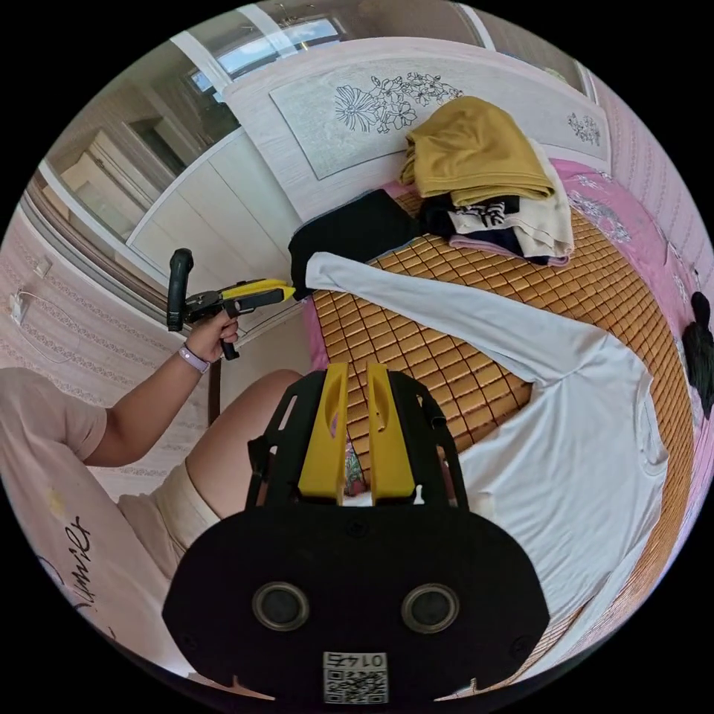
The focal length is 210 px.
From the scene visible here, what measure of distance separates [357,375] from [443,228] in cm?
35.3

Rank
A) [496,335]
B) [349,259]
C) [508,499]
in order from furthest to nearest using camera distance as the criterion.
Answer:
[349,259] → [496,335] → [508,499]

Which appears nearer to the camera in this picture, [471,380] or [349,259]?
[471,380]

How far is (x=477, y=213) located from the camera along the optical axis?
1.042 ft

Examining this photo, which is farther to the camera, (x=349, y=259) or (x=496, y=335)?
(x=349, y=259)

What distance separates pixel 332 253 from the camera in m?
0.407

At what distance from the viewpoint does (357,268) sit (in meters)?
0.379

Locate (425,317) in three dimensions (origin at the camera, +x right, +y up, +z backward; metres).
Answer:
(0.112, 0.071, -0.308)

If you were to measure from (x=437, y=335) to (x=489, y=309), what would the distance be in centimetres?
9.8

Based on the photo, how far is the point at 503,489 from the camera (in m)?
0.187

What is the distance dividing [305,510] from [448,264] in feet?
1.335

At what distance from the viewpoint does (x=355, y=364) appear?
32.1 centimetres

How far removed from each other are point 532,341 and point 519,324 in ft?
0.104

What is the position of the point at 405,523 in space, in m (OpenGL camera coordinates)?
(0.013, -0.041, -0.044)

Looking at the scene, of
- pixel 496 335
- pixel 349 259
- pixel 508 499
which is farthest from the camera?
pixel 349 259

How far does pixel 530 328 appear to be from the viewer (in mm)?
247

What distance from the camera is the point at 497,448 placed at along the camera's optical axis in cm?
20.9

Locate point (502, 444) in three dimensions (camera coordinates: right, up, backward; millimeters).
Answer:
(183, -100, -209)

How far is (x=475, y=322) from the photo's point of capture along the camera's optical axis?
27.9 cm

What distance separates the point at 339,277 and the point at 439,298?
0.632 feet

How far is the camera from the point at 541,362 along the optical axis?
22.5 cm

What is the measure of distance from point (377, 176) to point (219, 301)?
587 millimetres
